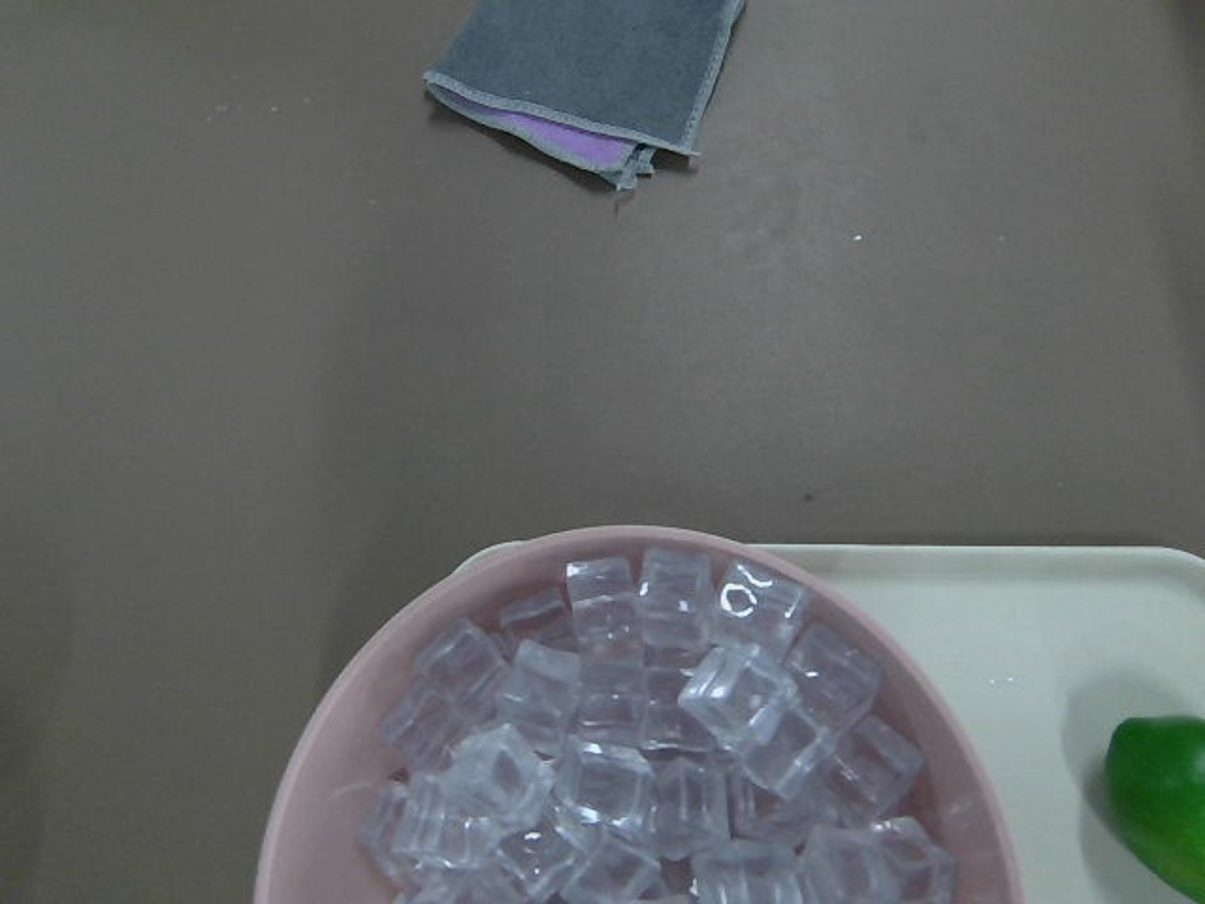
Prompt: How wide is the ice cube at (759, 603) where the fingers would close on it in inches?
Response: 1.0 inches

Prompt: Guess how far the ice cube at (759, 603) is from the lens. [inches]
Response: 9.9 inches

